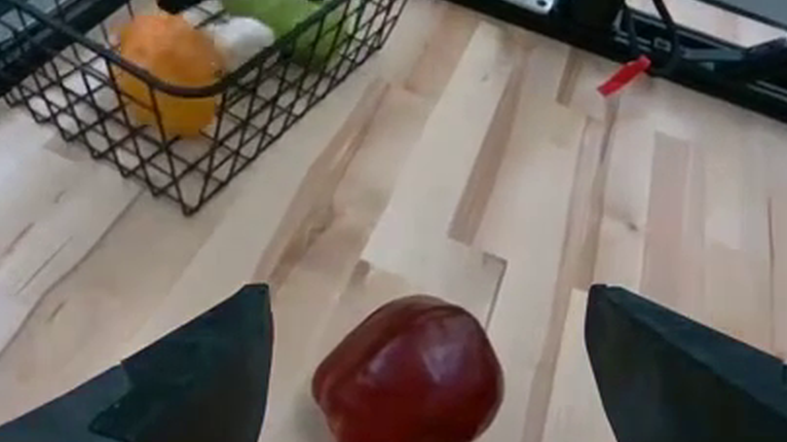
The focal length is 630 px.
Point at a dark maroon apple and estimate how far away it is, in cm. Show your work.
Location: (406, 388)
Endpoints: (327, 424), (489, 343)
Size in the image = √((489 − 327)² + (424 − 343)²) = 181 px
True size ≈ 8.1 cm
Depth = focal length × true size / size in the image = 630 × 8.1 / 181 = 28.2 cm
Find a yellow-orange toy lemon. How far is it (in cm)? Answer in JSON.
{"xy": [168, 47], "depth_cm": 40.2}
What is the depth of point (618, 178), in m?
0.481
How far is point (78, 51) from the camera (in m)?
0.469
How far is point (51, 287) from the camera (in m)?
0.343
